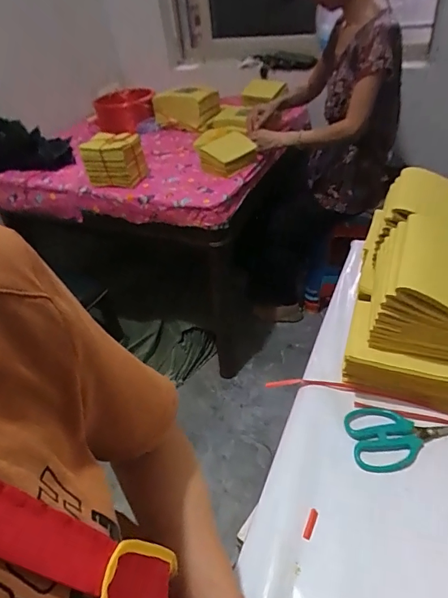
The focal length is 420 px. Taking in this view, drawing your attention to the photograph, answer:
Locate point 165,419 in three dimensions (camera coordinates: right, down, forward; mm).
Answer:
(-47, 97, 339)

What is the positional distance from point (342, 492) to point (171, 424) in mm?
272

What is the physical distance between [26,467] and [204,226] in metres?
1.162

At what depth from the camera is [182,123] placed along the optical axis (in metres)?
1.805

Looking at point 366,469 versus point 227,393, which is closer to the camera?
point 366,469

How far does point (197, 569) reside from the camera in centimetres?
33.9

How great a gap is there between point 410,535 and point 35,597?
1.435ft

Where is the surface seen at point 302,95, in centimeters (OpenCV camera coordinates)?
(30.0, -77.1, 161.3)

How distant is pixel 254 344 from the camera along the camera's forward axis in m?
2.004

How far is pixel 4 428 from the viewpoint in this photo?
194 mm

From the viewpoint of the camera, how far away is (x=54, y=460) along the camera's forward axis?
218 millimetres

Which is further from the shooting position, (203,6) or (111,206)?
(203,6)

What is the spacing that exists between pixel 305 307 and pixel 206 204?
995mm

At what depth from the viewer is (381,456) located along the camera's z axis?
0.513 meters

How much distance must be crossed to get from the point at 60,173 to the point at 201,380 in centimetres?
98.5

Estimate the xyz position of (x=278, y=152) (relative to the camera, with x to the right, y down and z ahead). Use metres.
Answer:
(0.216, -0.585, 1.697)

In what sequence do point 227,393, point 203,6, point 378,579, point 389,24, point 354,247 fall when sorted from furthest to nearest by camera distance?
point 203,6, point 227,393, point 389,24, point 354,247, point 378,579

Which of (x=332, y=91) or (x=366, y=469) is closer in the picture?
(x=366, y=469)

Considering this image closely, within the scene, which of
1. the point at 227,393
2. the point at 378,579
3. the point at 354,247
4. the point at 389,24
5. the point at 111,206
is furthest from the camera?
the point at 227,393

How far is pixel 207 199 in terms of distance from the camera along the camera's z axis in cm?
131.4

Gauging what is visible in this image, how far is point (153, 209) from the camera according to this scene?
4.432 ft

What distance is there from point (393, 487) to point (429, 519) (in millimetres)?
46

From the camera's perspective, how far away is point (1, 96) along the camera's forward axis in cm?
156.1
